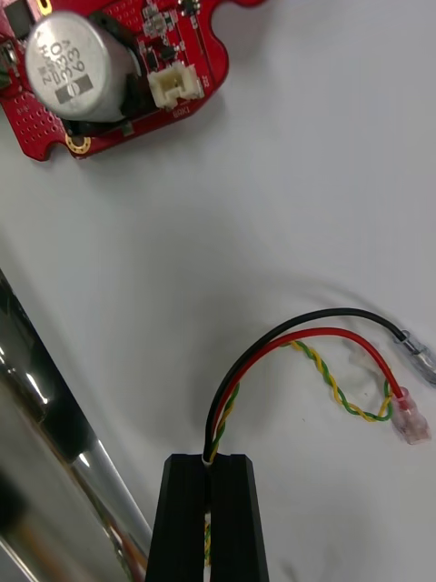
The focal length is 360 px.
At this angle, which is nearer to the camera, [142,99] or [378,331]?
[142,99]

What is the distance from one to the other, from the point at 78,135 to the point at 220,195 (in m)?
0.035

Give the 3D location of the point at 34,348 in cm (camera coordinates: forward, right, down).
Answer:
(10.4, -5.1, 1.7)

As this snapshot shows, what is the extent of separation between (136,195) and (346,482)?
0.367ft

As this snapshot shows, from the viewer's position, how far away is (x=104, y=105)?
0.062 m

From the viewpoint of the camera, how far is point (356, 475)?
0.383 feet

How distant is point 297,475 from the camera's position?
118 mm

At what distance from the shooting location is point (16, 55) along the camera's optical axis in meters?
0.075

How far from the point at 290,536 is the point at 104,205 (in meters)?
0.128

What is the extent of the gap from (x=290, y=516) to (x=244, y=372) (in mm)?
62

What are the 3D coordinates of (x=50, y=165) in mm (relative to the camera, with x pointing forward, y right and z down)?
(88, -39, -31)

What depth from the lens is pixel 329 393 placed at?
0.107m

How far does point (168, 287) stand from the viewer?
0.097 meters

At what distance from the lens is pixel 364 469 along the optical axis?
11.6 cm

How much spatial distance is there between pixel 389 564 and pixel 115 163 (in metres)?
0.164

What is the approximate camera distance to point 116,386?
0.108 metres

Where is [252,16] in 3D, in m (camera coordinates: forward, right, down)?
(0.076, 0.009, -0.059)

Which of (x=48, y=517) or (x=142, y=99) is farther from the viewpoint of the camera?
(x=48, y=517)

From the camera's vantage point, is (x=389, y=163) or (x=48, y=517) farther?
(x=48, y=517)

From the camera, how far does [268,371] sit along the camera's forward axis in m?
0.105

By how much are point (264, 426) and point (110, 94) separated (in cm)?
9.7
